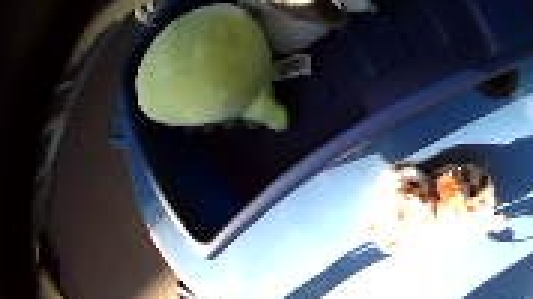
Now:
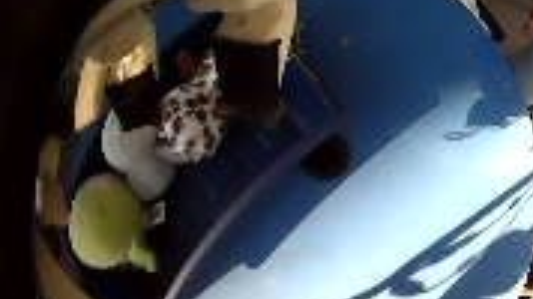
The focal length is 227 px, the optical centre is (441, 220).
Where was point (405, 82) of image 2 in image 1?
out of view
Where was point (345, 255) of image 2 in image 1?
hidden
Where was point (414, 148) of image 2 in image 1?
out of view
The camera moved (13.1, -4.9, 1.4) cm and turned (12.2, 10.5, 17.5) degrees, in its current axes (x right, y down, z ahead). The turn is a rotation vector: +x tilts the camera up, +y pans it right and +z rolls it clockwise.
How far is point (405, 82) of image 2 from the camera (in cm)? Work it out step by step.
Same point in image 1: out of view, so can't triangulate
Depth ≈ 35.3 cm
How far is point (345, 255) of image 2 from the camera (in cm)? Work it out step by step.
Same point in image 1: hidden, so can't triangulate
Depth ≈ 31.1 cm
